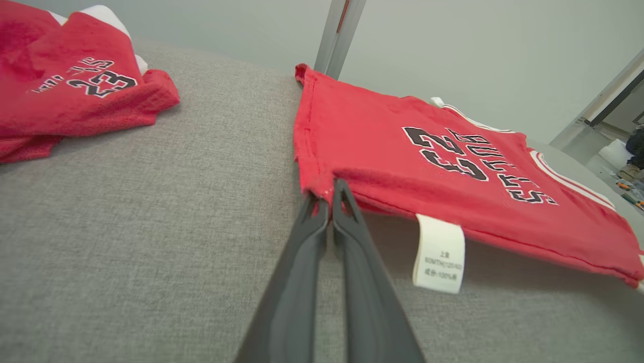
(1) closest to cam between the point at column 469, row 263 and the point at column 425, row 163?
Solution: the point at column 469, row 263
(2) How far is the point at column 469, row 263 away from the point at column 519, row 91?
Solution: 88.1 centimeters
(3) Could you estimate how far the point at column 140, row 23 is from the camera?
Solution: 54.6 centimeters
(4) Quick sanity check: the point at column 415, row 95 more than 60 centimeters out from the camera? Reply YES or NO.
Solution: YES
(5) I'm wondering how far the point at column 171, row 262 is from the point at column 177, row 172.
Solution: 6.4 centimeters
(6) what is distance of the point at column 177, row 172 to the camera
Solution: 16.7 centimeters
